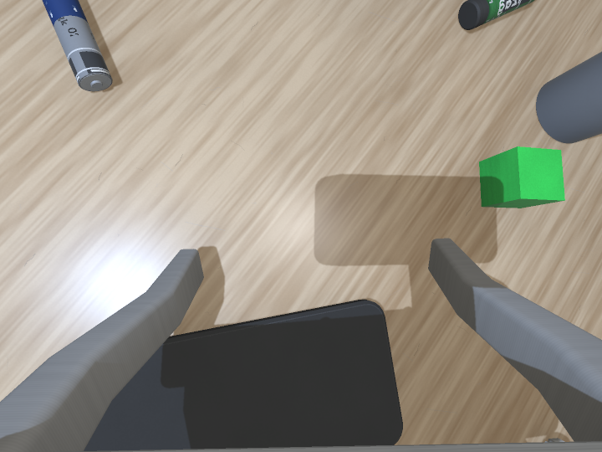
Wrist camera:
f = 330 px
Q: The point at (559,16) or the phone at (263,386): which one is farther away from the camera? Tell me briefly.
A: Farther: the point at (559,16)
Q: The block at (522,178) or the battery at (79,44): which one is farther away from the camera? Tell me briefly.
A: Farther: the block
Q: The point at (63,103) or the point at (583,190): which one is farther away from the camera? Tell me briefly.
A: Farther: the point at (583,190)
Q: The point at (526,84) or the point at (217,296): which one is farther away from the camera? Tell me briefly.
A: Farther: the point at (526,84)
Q: Estimate depth: the point at (312,136). [cm] Tell me briefly.
A: 17.6 cm or so.
Q: Distance of the point at (16,104) from the lens? [cm] Tell me briefly.
A: Roughly 15.0 cm from the viewpoint.
Q: How far are the battery at (79,44) and the block at (522,178) from each other? [cm] Tell me briefly.
A: About 21.9 cm apart.
